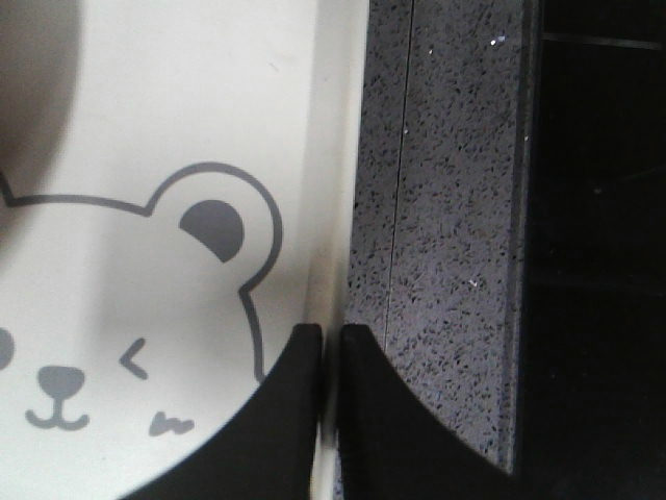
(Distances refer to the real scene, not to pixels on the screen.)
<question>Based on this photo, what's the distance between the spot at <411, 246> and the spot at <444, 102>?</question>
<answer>7.1 centimetres.</answer>
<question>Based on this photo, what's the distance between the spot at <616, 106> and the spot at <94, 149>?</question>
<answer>22.1 centimetres.</answer>
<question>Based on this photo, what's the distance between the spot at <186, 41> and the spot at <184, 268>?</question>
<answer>6.2 centimetres.</answer>
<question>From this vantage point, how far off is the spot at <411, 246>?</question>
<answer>23.7 centimetres.</answer>
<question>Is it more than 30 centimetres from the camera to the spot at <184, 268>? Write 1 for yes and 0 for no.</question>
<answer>0</answer>
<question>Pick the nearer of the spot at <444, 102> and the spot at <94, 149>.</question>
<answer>The spot at <94, 149>.</answer>
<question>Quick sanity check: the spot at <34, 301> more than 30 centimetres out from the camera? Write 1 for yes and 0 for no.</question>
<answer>0</answer>
